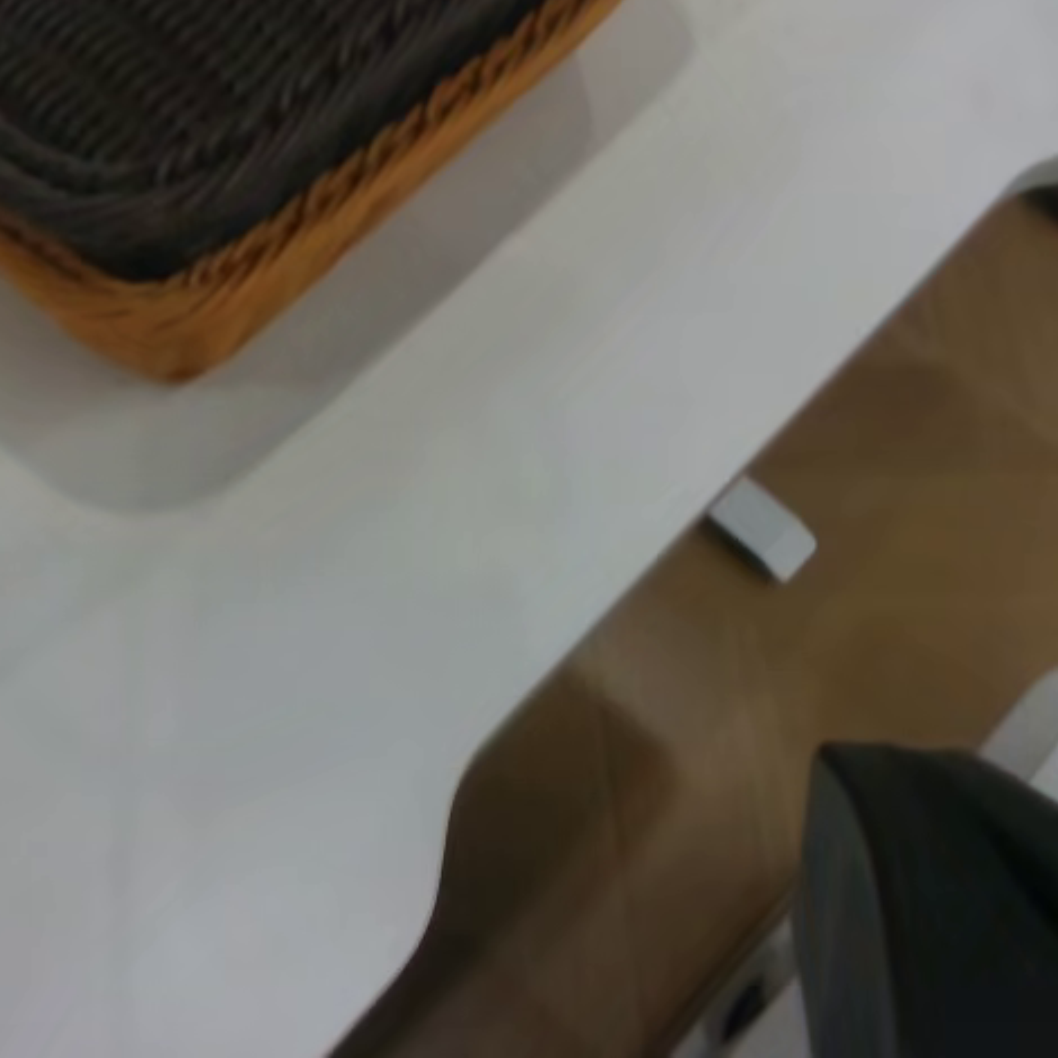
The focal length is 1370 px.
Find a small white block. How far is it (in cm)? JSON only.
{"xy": [759, 532], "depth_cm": 150.3}
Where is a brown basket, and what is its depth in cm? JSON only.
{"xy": [212, 316], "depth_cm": 38.7}
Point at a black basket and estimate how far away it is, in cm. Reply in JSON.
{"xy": [169, 91], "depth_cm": 48.7}
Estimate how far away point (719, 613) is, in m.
1.487
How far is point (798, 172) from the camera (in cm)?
55.4
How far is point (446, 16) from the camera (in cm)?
38.4
